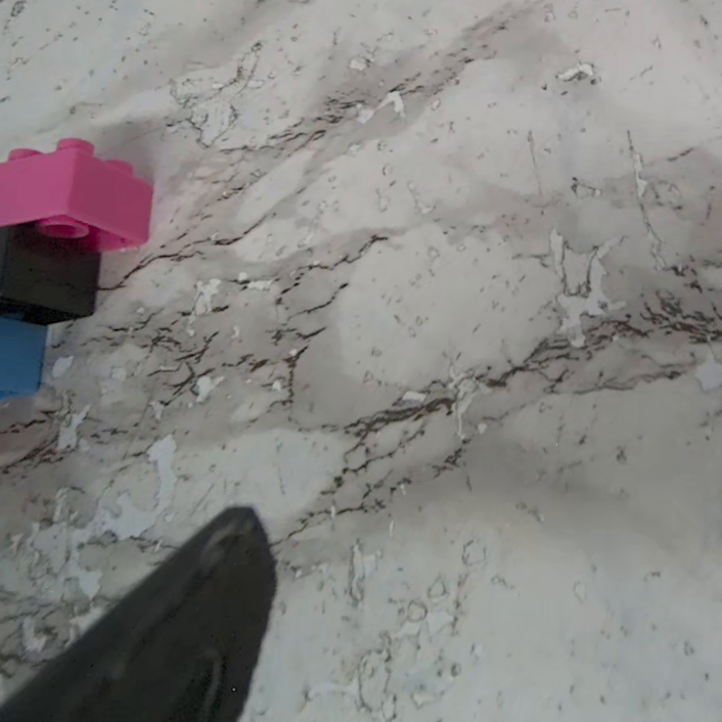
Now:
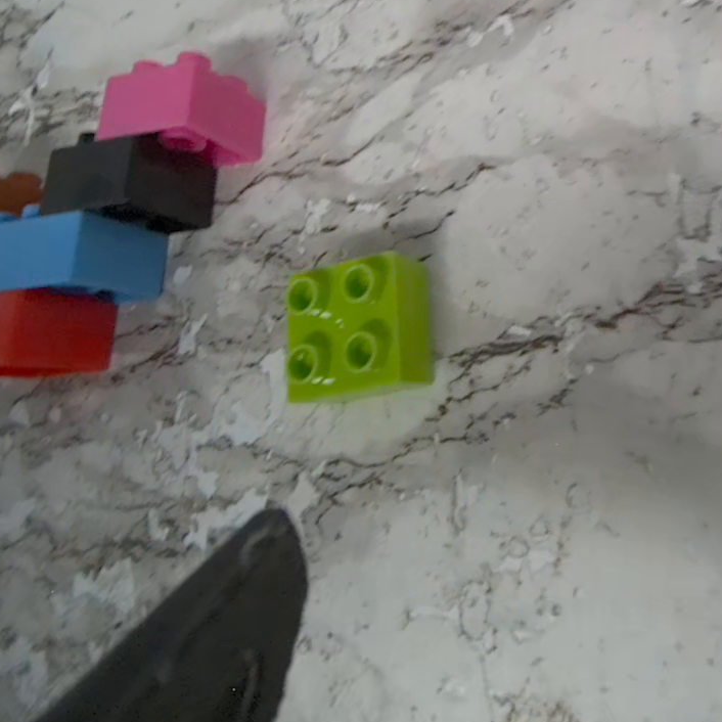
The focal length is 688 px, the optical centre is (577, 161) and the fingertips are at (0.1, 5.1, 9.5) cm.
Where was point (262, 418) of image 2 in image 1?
[149, 508]
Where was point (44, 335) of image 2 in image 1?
out of view
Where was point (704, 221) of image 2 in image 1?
[584, 278]
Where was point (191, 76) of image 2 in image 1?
[72, 163]
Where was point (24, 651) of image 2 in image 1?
out of view
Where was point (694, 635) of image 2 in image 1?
[587, 676]
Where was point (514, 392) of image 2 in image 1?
[410, 457]
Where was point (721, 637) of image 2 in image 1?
[611, 674]
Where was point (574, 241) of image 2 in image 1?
[465, 305]
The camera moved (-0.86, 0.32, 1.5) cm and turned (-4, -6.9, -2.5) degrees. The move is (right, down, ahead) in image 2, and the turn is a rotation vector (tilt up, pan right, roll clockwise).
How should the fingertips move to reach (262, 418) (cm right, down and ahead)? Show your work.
Same point in image 1: (149, 508)
Lens distortion: small
Without the rotation = (149, 508) rotated by (4, 6.9, 2.5) degrees = (255, 415)
Disparity in x = 255 - 262 = -7 px, too small to triangulate
Depth ≈ 19.5 cm
Right of the camera ≈ -9.0 cm
Down from the camera ≈ 6.8 cm
From the fingertips = (right, down, depth) - fingertips = (-9.0, 6.8, 19.5) - (0.1, 5.1, 9.5) = (-9.1, 1.7, 10.0) cm
Between the fingers? no
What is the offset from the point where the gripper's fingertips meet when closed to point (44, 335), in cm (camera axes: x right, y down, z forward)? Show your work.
Same point in image 1: out of view, so can't triangulate
Depth ≈ 19.4 cm
Right of the camera ≈ -15.1 cm
Down from the camera ≈ 4.6 cm
From the fingertips = (right, down, depth) - fingertips = (-15.1, 4.6, 19.4) - (0.1, 5.1, 9.5) = (-15.2, -0.5, 9.9) cm
Between the fingers? no
